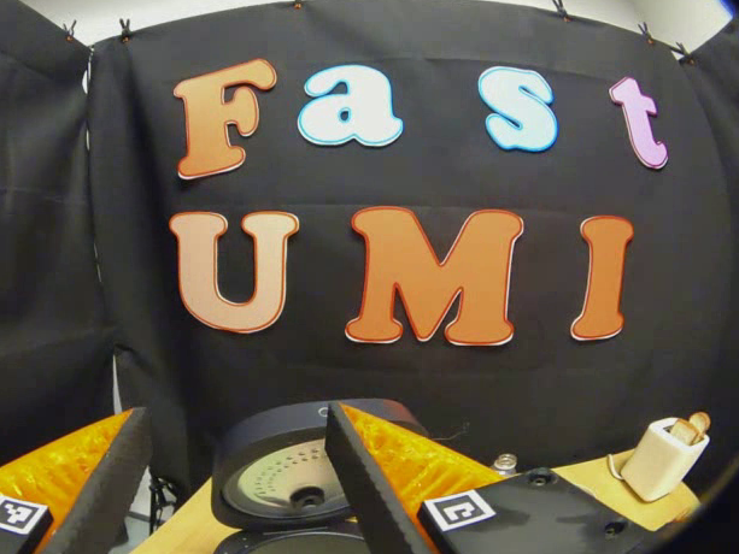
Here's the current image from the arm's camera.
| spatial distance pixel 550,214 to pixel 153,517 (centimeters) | 154.3 |
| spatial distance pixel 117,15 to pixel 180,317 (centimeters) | 114.2 |
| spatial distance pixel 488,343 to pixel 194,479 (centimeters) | 99.7 |
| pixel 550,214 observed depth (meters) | 0.787 |
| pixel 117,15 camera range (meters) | 0.770 |
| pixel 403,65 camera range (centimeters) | 78.7 |
